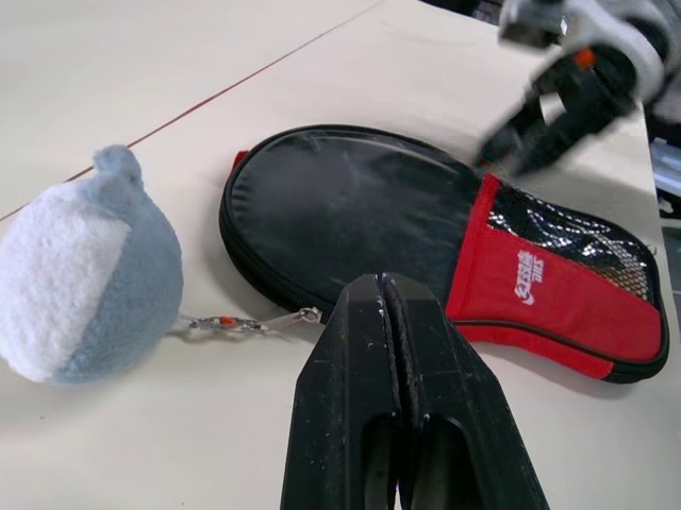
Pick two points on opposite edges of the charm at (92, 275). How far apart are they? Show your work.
Actual span ≈ 7.3 cm
Edges: (92, 175), (92, 380)
Span in the image = 380 - 175 = 205 px
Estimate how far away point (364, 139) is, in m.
0.31
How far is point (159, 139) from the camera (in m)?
0.28
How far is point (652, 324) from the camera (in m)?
0.24
